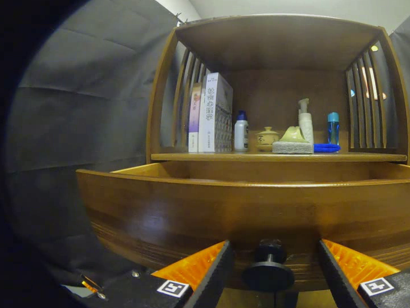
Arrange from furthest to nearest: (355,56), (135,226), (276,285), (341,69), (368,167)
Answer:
1. (341,69)
2. (355,56)
3. (368,167)
4. (135,226)
5. (276,285)

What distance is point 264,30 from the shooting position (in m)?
0.378

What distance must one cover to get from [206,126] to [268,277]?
43.2 cm

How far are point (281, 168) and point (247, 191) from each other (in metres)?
0.256

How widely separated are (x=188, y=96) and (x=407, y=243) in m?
0.602

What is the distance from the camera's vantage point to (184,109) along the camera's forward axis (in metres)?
0.529

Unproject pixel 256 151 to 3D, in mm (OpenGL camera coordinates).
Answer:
(170, 11, -599)

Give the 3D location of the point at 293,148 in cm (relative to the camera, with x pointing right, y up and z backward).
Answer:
(14.6, 1.2, -28.6)

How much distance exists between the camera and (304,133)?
0.508 metres

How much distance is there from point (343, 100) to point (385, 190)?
0.621 meters

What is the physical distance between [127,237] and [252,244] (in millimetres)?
154

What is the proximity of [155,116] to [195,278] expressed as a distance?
374 mm

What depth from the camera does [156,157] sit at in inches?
15.43

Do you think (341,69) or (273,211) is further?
(341,69)

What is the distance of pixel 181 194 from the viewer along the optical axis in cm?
15.8

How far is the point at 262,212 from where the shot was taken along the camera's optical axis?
0.435 feet

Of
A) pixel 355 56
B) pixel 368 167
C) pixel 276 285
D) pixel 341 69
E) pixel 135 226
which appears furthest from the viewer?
pixel 341 69

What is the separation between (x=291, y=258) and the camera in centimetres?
12.5

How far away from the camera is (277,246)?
121mm

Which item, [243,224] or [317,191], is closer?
[317,191]

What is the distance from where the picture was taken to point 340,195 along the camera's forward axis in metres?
0.109

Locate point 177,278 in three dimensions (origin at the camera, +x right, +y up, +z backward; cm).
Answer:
(-2.6, -8.2, -8.9)
